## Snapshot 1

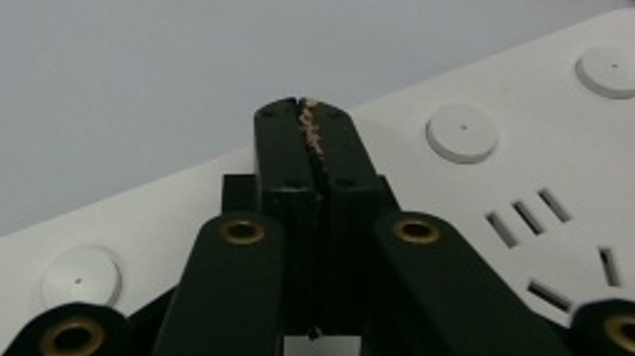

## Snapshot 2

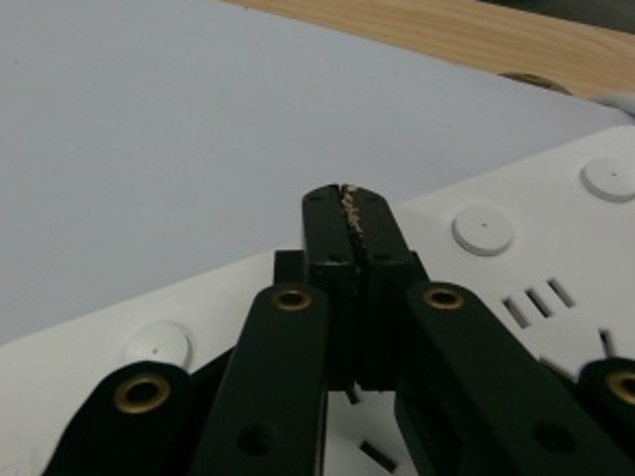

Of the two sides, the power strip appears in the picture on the right.
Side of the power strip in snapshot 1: right.
